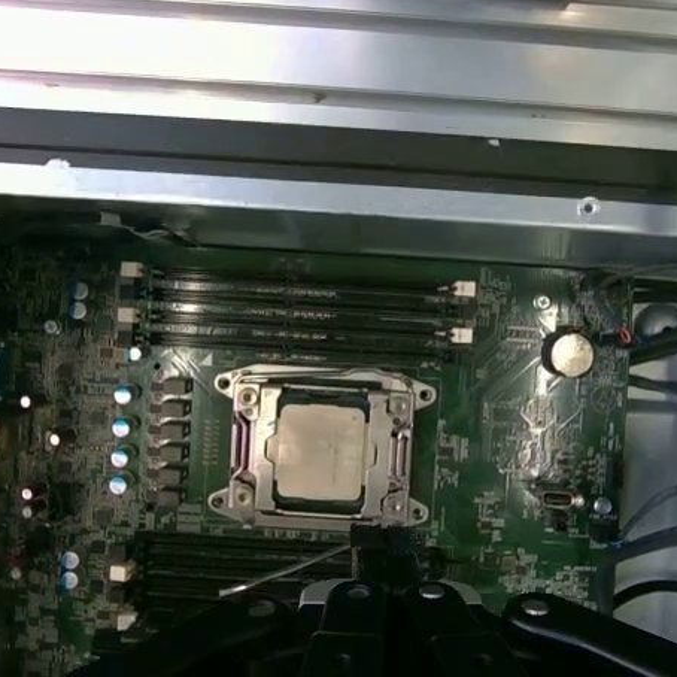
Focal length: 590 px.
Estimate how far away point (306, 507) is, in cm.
27.7
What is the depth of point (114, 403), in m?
0.278
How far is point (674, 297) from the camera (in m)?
0.295
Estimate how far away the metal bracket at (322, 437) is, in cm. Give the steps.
Real span ~ 7.6 cm
Edge pixels: (318, 527), (326, 367)
Span in pixels = sqrt((326 - 318)**2 + (527 - 367)**2) = 160 px
Distance = focal length * real span / span in pixels = 590 * 7.6 / 160 = 28.0 cm
